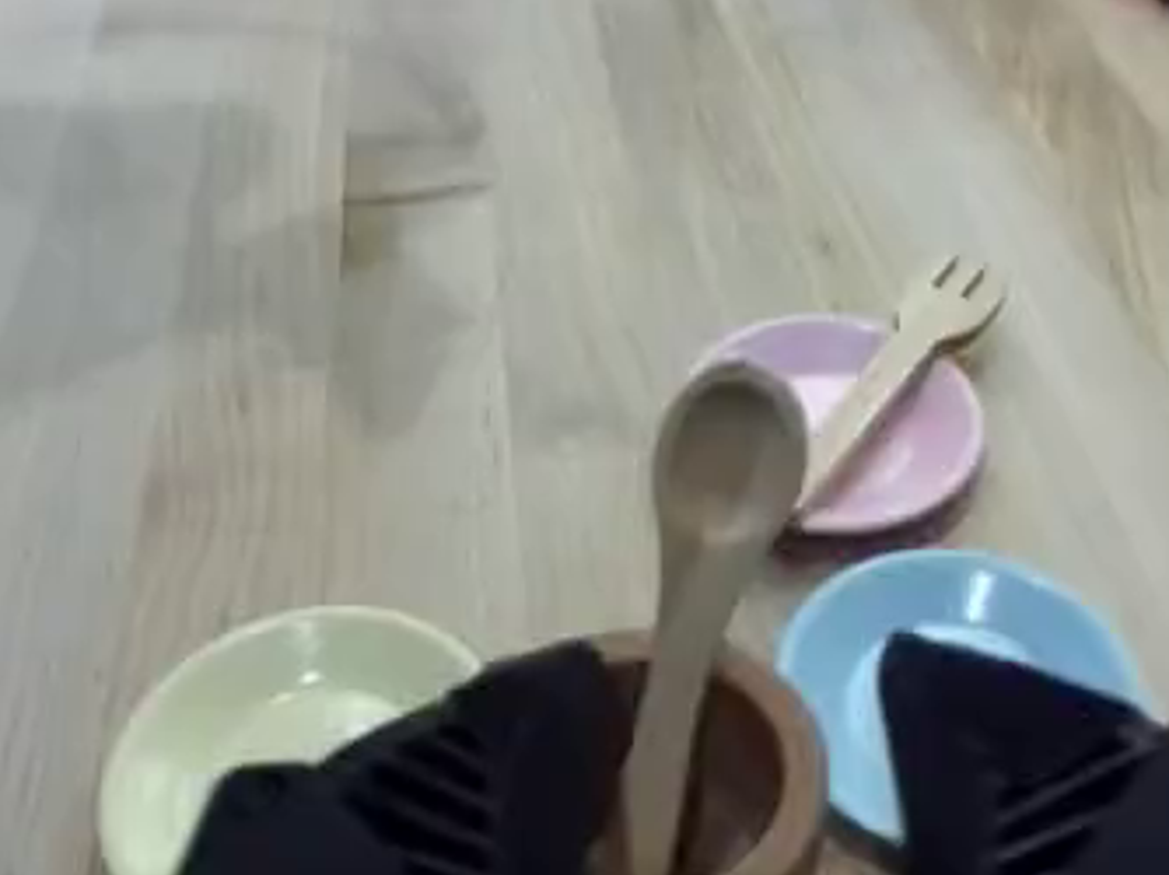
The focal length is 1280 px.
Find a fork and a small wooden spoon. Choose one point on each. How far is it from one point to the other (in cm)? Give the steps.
Fork: at (953, 299), depth ≈ 34.8 cm
Small wooden spoon: at (729, 446), depth ≈ 21.6 cm
Difference in the image plane ≈ 7.9 cm
Depth difference = 34.8 - 21.6 = 13.2 cm
Total distance = sqrt(difference in the image plane^2 + depth difference^2) = sqrt(7.9^2 + 13.2^2) = 15.4 cm
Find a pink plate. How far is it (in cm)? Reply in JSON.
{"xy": [806, 348], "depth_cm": 34.8}
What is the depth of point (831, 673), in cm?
27.8
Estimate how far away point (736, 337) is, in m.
0.346
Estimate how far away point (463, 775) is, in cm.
15.6
